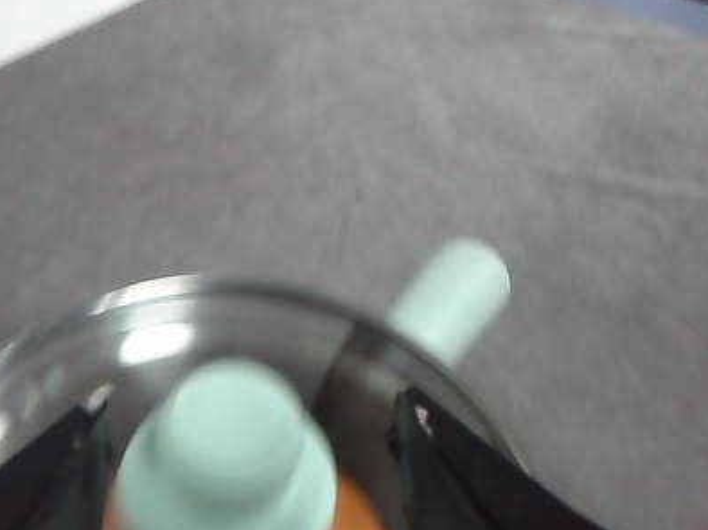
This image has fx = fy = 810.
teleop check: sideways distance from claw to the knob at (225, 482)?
Centering the tool tip on the knob at (225, 482) calls for a sideways translation of 0.6 cm to the left.
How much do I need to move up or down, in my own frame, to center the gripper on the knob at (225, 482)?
In the end effector frame, the vertical misalignment between the approach axis and the knob at (225, 482) is 3.6 cm down.
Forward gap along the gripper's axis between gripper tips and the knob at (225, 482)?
Along where the gripper points, the separation between its tips and the knob at (225, 482) is 2.1 cm.
